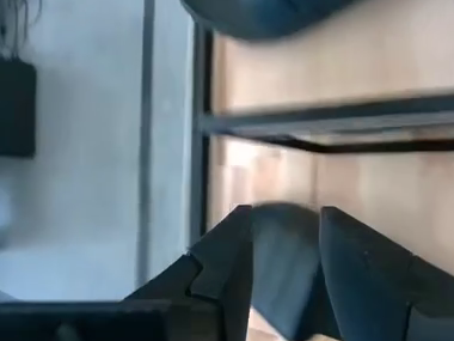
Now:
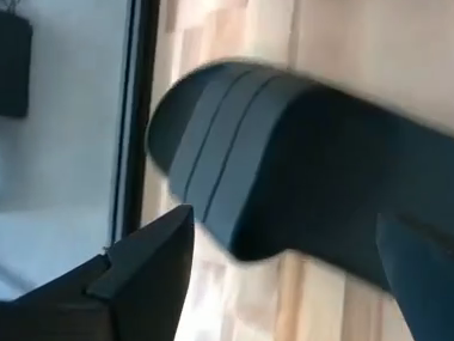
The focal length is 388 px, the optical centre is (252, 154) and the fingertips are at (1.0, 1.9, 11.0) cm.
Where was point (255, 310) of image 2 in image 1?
out of view
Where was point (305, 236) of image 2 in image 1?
[329, 325]
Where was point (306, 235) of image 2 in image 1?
[330, 324]
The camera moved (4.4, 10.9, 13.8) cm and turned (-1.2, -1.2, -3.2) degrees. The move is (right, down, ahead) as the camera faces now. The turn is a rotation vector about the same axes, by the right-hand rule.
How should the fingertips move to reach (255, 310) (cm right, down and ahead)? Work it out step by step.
Same point in image 1: out of view, so can't triangulate
Estimated depth ≈ 26.6 cm
Right of the camera = (x − centre x) × depth / focal length = (255 − 252) × 26.6 / 388 = 0.2 cm
Down from the camera = (y − centre y) × depth / focal length = (310 − 154) × 26.6 / 388 = 10.7 cm
Offset = (right, down, depth) − fingertips = (0.2, 10.7, 26.6) − (1.0, 1.9, 11.0) = (-0.8, 8.8, 15.6) cm
Between the fingers? no
